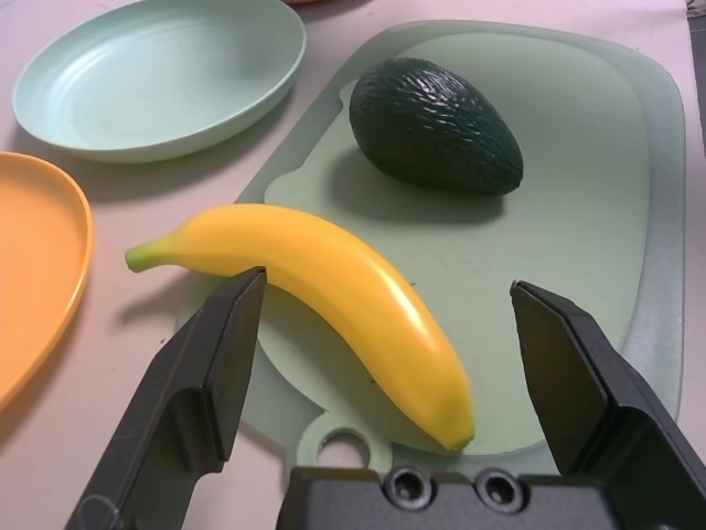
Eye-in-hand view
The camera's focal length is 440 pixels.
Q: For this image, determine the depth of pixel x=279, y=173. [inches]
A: The depth is 10.2 inches.
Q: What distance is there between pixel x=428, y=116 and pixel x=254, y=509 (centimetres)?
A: Roughly 18.5 centimetres.
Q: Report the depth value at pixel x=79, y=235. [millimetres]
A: I'd estimate 229 millimetres.
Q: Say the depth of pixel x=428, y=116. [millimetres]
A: Estimated at 212 millimetres.
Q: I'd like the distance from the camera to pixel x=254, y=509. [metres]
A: Its depth is about 0.155 metres.
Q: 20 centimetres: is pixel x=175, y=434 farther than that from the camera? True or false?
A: False
